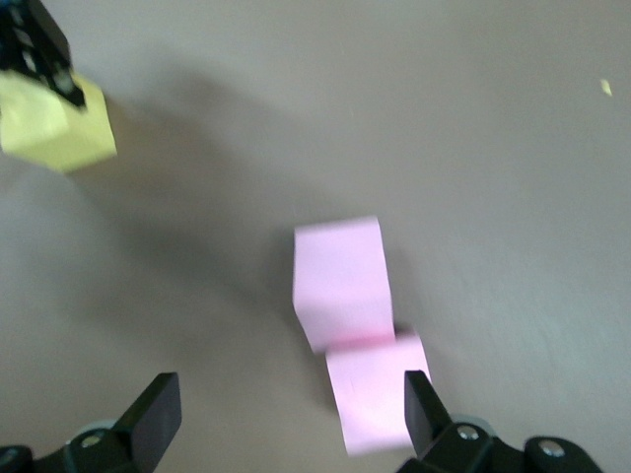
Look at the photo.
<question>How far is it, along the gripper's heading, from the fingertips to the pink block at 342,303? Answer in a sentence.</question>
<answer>Looking down the gripper's axis, the fingertips are behind the pink block at 342,303 by 7.5 centimetres.</answer>
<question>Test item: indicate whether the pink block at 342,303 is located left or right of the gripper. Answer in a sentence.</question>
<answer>In this image, the pink block at 342,303 sits on the gripper's right.</answer>
